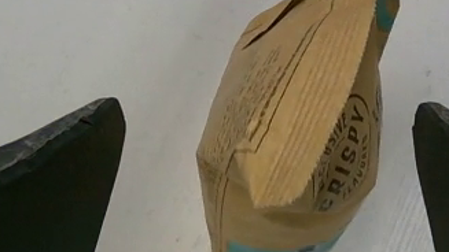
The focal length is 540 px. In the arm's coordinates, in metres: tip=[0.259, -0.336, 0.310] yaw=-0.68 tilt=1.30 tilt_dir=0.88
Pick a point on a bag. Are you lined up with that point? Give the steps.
Bag: pixel (295, 170)
Going straight down, the gripper lands at: (265, 124)
Gap right in the image ≈ 0.008 m
Gap up in the image ≈ -0.015 m
Image right, in the arm's axes = (cos(yaw), sin(yaw)) = (cos(-0.68), sin(-0.68)) = (0.778, -0.629)
Image up, in the arm's axes = (-sin(yaw), cos(yaw)) = (0.629, 0.778)
Move = gap right × image right + gap up × image up = 0.008 × (0.778, -0.629) + (-0.015) × (0.629, 0.778) = (-0.003, -0.017) m
New position = tip + move = (0.259, -0.336) + (-0.003, -0.017) = (0.256, -0.353) m
Distance to move = √((-0.003)² + (-0.017)²) = 0.017 m
Lined up (within 0.02 m)? 0.017 < 0.02, so yes
